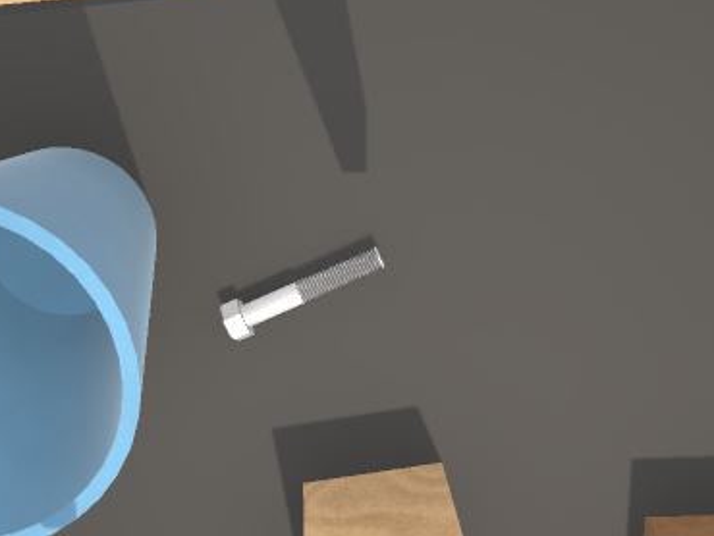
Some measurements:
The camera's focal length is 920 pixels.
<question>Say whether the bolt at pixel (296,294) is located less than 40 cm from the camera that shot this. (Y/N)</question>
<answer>Y</answer>
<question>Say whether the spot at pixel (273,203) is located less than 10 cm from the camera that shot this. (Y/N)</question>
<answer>N</answer>
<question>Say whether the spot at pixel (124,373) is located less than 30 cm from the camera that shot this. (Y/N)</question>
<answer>Y</answer>
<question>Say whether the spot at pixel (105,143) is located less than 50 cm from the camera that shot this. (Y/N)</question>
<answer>Y</answer>
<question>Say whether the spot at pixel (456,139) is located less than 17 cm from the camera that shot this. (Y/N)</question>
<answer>N</answer>
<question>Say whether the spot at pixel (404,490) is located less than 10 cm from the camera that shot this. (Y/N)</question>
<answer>N</answer>
